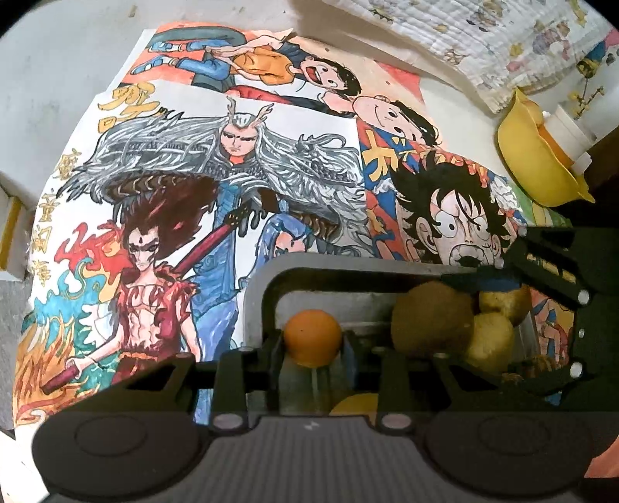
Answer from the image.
The spot at pixel (351, 291) is more remote from the camera than the spot at pixel (470, 418) by 15 centimetres.
The camera is separated from the spot at pixel (149, 405) by 6 centimetres.
The range offset of the spot at pixel (202, 50) beyond the spot at pixel (413, 307) is 6 centimetres.
The depth of the spot at pixel (271, 134) is 22 centimetres.
Seen from the camera, the spot at pixel (528, 181) lies at a depth of 33 centimetres.
The distance separating the spot at pixel (413, 307) and the spot at pixel (351, 291) is roughly 5 centimetres.
